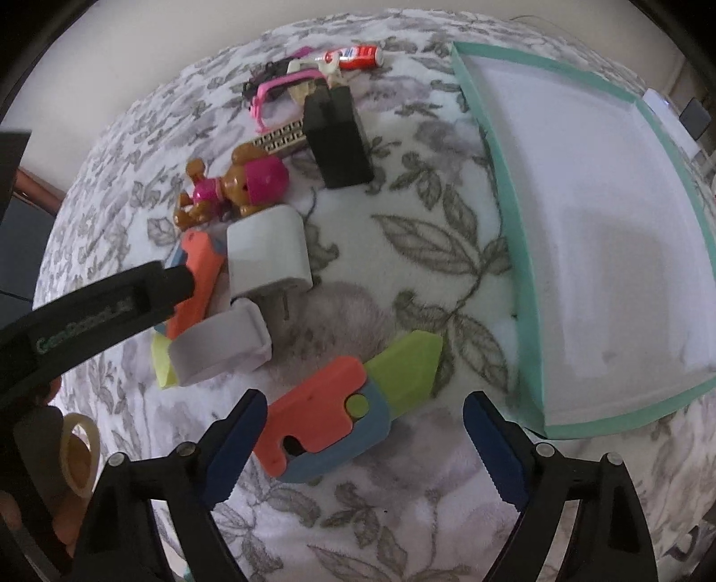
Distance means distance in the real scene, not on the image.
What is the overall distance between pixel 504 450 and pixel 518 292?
7.8 cm

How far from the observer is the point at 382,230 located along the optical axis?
0.476 ft

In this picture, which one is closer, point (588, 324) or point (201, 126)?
point (588, 324)

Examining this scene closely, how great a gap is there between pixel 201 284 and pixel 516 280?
0.173 meters

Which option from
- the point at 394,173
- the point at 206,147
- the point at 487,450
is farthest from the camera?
the point at 206,147

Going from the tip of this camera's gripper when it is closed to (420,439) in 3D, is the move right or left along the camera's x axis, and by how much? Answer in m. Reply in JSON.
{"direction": "right", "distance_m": 0.027}

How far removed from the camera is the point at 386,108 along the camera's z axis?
0.164 metres

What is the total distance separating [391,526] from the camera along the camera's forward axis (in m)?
0.114

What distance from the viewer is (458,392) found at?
0.123 metres

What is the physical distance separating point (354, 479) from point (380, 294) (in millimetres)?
97

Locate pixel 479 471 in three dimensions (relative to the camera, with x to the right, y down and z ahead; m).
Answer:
(0.059, 0.078, 0.113)

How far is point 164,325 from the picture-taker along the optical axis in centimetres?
13.8

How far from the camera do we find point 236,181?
13.2 centimetres

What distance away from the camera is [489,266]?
132 millimetres

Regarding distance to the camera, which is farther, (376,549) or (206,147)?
(206,147)

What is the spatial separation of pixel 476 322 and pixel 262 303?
0.380ft

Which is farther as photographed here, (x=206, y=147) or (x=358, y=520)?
(x=206, y=147)

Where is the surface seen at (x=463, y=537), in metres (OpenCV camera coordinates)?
(0.054, 0.119, 0.105)

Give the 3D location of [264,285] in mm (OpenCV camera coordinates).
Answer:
(-46, -14, 124)

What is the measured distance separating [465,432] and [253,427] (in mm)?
96

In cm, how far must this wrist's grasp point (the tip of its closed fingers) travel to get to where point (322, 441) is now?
3.2

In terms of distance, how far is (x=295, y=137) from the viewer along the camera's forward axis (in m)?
0.155

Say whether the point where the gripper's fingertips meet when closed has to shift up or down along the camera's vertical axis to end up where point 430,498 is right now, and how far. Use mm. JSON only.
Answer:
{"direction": "down", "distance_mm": 56}

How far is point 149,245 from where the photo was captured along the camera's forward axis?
7.11 inches

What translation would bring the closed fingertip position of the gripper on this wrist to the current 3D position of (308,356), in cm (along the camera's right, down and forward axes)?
(-2.9, -1.6, 1.0)

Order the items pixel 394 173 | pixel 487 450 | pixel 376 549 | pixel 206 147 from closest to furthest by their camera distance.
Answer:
pixel 487 450, pixel 376 549, pixel 394 173, pixel 206 147

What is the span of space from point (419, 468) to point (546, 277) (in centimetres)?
11.9
